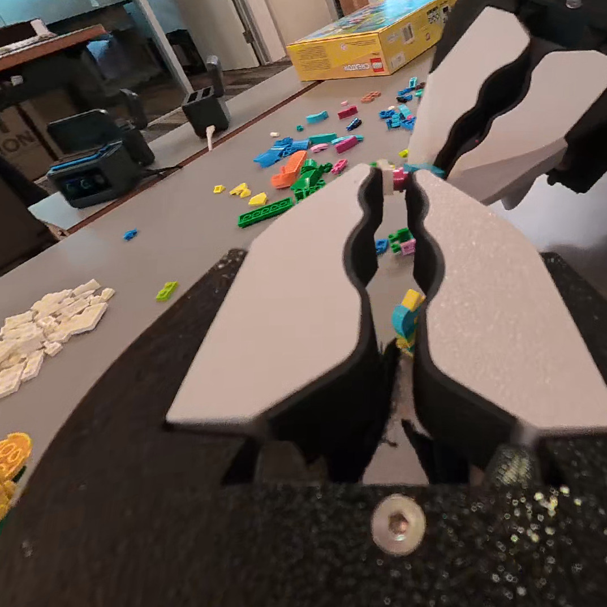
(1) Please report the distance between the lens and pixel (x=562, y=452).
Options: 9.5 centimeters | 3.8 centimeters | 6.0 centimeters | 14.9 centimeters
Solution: 6.0 centimeters
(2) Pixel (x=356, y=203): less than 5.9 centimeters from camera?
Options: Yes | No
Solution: No
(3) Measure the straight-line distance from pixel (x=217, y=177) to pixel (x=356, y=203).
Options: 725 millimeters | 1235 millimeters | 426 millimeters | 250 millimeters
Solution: 426 millimeters
